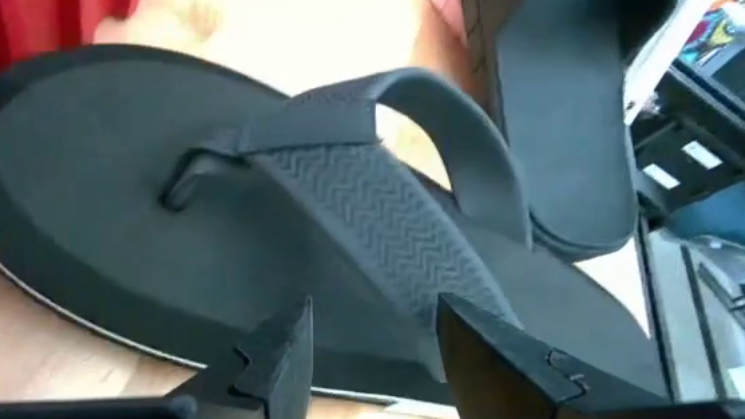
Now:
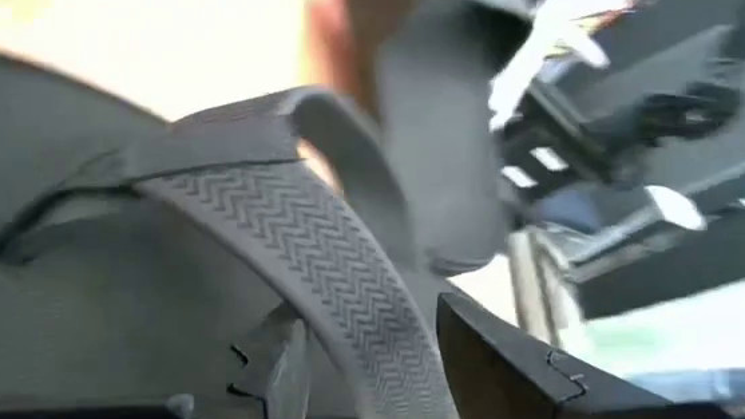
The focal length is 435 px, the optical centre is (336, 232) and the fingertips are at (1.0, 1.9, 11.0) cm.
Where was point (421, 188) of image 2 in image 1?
[539, 169]
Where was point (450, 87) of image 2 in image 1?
[575, 71]
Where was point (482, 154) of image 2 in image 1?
[610, 140]
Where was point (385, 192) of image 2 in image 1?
[492, 169]
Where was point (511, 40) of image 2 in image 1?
[646, 20]
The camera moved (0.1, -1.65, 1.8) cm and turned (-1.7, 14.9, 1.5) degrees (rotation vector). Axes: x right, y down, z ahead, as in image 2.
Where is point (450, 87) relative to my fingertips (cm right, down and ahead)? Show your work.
In image 1: (575, 71)
Lens distortion: small
Corrected for the turn = (575, 71) rotated by (1.7, -14.9, -1.5) degrees = (441, 68)
Shift in y = 68 - 87 = -19 px
Pixels from centre = 68 - 232 = -164 px
Depth = (focal length * move down - pixels from centre * move ahead) / shift = (435 * (-1.65) - (-164) * 1.8) / (-19) = (-717.75 - (-295.2)) / (-19) = -422.55 / (-19) = 22.2 cm
Right of the camera = (x - centre x) * depth / focal length = (450 - 336) * 22.2 / 435 = 5.8 cm
Down from the camera = (y - centre y) * depth / focal length = (87 - 232) * 22.2 / 435 = -7.4 cm
From the fingertips = (right, down, depth) - fingertips = (5.8, -7.4, 22.2) - (1.0, 1.9, 11.0) = (4.8, -9.3, 11.2) cm
Would the fingertips close on that exact spot? no
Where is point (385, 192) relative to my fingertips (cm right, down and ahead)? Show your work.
In image 1: (492, 169)
Lens distortion: small
Corrected for the turn = (492, 169) rotated by (1.7, -14.9, -1.5) degrees = (371, 157)
Shift in y = 157 - 192 = -35 px
Pixels from centre = 157 - 232 = -75 px
Depth = (focal length * move down - pixels from centre * move ahead) / shift = (435 * (-1.65) - (-75) * 1.8) / (-35) = (-717.75 - (-135)) / (-35) = -582.75 / (-35) = 16.6 cm
Right of the camera = (x - centre x) * depth / focal length = (385 - 336) * 16.6 / 435 = 1.9 cm
Down from the camera = (y - centre y) * depth / focal length = (192 - 232) * 16.6 / 435 = -1.5 cm
From the fingertips = (right, down, depth) - fingertips = (1.9, -1.5, 16.6) - (1.0, 1.9, 11.0) = (0.9, -3.4, 5.6) cm
Would the fingertips close on that exact spot? no
